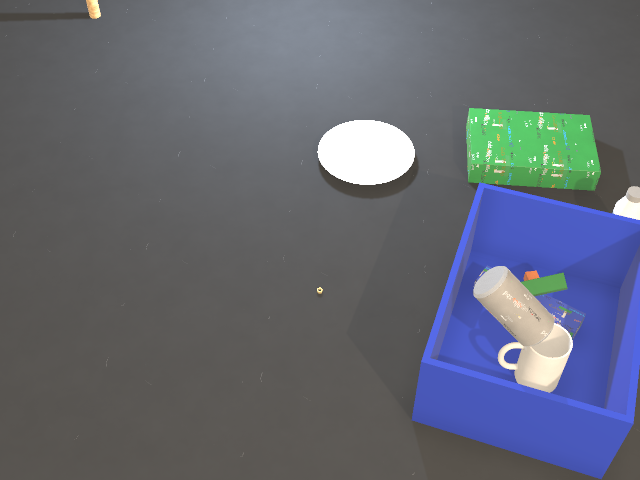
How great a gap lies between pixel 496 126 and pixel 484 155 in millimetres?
99

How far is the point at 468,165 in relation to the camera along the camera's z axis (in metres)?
1.670

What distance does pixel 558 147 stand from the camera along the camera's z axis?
1647mm

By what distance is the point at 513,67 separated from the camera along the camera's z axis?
1.923 m

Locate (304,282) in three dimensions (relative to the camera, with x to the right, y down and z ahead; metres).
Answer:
(-0.029, 0.079, 1.477)

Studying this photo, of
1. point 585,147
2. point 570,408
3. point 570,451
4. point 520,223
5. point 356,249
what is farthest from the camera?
point 585,147

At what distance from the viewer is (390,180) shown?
1.635 meters

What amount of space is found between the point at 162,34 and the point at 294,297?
0.918m

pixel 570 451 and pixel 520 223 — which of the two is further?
pixel 520 223

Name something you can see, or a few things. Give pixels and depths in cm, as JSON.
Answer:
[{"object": "can", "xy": [513, 306], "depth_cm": 119.4}, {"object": "box", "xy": [531, 149], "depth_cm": 164.3}]

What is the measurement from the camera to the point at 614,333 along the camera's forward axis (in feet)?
4.562

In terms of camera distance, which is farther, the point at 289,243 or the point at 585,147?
the point at 585,147

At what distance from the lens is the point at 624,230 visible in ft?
4.465

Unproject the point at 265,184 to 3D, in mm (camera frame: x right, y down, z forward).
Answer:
(-113, -115, 1653)

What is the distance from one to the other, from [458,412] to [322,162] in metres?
0.656

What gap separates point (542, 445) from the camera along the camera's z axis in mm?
1206

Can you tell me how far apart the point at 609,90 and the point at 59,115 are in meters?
1.273

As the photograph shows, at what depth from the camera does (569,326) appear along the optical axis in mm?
1360
